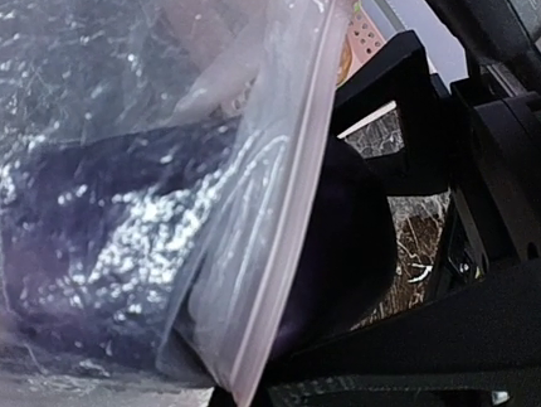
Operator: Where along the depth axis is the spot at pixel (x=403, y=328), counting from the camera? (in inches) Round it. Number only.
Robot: 3
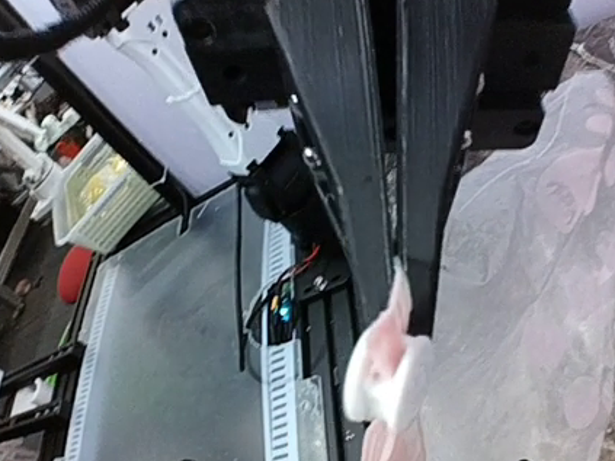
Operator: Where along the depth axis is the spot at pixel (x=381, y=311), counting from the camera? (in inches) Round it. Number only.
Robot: 3
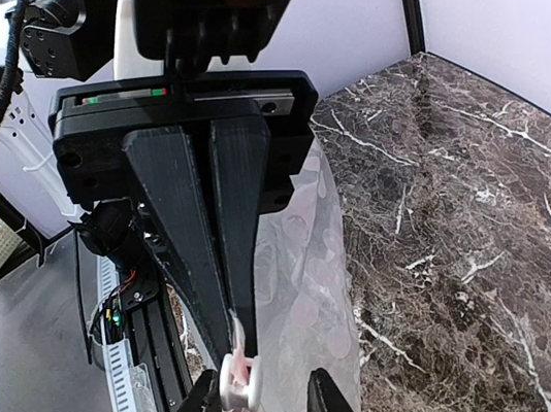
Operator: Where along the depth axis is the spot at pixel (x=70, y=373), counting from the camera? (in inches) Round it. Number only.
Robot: 17
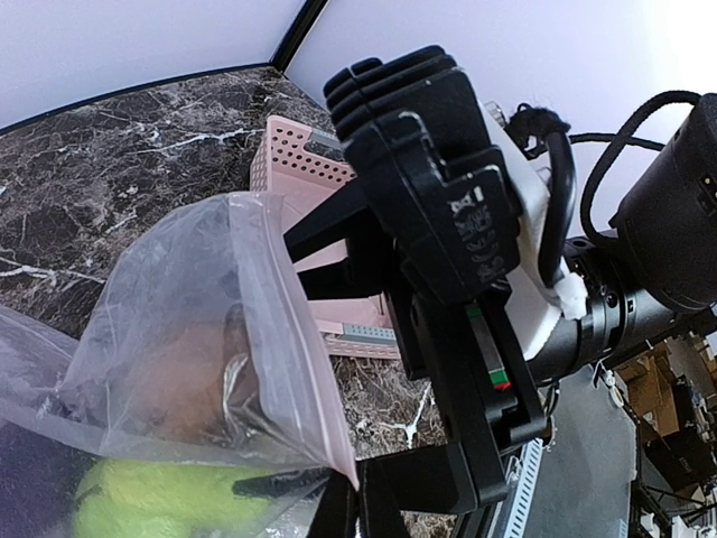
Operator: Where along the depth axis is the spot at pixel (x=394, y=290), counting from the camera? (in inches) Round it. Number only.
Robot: 7
